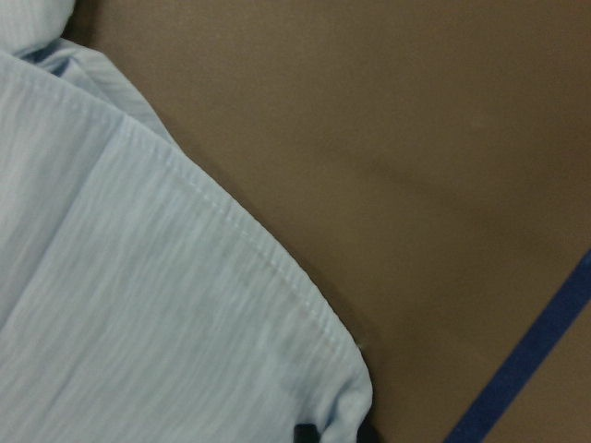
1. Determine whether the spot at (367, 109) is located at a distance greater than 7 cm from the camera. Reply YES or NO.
YES.
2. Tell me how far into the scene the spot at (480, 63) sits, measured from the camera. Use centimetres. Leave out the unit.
14.9
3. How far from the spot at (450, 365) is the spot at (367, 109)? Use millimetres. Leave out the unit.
95
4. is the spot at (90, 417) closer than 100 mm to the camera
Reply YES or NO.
NO.
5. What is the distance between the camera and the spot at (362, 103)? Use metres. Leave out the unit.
0.153
